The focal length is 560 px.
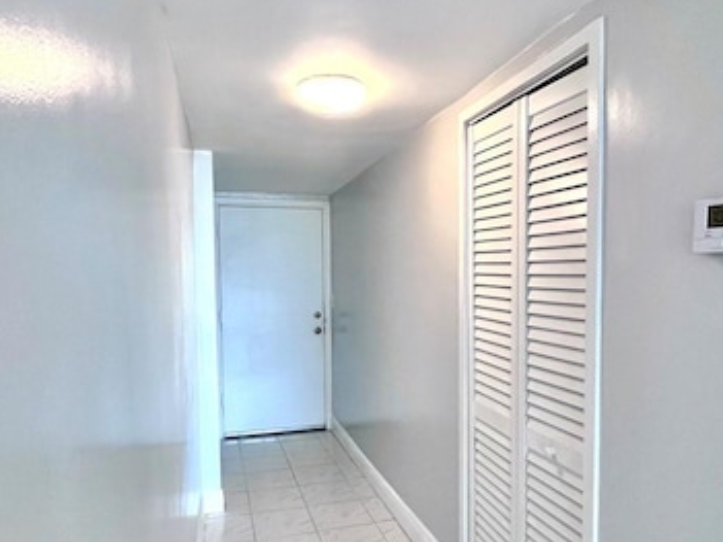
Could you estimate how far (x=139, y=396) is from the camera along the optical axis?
1.03m

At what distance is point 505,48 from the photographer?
1.72 meters

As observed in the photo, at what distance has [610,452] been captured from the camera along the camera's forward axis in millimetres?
1350

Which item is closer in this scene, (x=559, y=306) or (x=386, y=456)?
(x=559, y=306)

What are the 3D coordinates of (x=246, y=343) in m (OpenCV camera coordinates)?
(-0.95, 0.61, 4.62)

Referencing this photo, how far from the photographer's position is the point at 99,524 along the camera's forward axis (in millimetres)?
689

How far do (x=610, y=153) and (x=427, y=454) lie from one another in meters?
1.70

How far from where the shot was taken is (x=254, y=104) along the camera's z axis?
2278 millimetres

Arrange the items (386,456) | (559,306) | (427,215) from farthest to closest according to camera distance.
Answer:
(386,456), (427,215), (559,306)

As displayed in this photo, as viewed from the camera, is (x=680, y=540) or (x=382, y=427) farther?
(x=382, y=427)

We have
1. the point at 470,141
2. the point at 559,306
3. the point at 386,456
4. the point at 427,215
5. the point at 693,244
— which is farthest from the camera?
the point at 386,456

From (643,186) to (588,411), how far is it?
22.7 inches

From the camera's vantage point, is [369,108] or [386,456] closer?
[369,108]

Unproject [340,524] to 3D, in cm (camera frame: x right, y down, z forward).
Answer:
(-11, 136, 291)

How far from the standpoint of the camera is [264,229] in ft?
15.3

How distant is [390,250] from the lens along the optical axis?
3.10 meters

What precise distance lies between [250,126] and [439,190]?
3.04 feet

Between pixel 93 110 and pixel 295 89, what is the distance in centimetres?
143

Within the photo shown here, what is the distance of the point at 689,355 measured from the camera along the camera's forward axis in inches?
44.6

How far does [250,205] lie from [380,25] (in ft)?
10.4

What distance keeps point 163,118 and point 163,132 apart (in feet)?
0.12

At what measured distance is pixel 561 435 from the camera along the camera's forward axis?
1590mm

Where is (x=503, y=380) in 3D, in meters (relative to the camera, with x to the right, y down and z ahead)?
(0.50, 0.39, 1.94)
